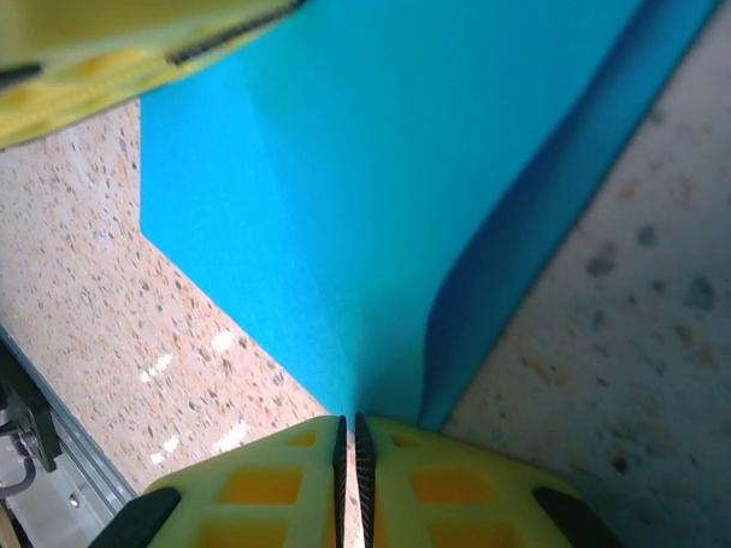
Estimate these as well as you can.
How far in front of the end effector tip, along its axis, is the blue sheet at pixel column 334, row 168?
6mm
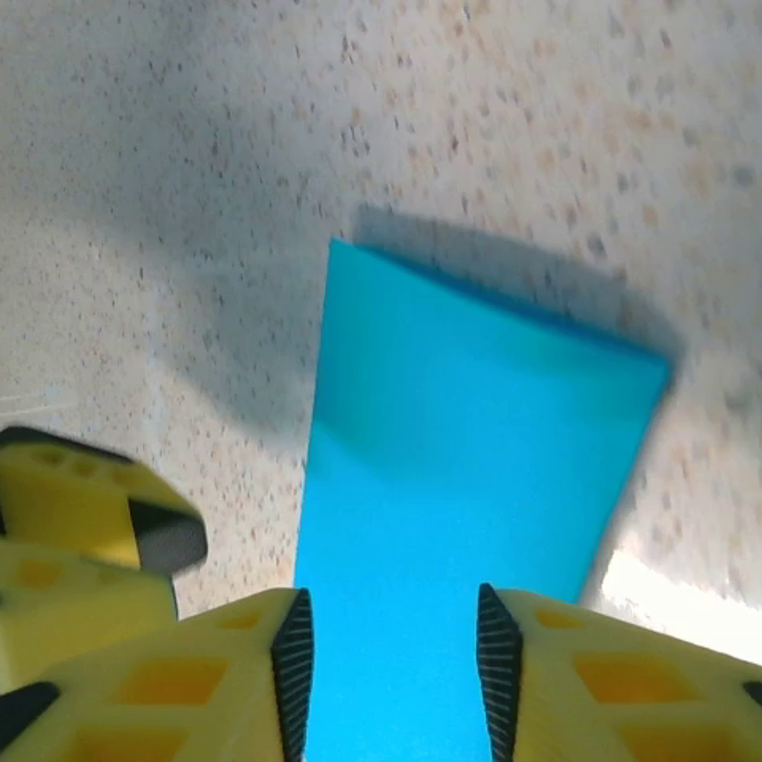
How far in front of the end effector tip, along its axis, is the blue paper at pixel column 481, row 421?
64mm
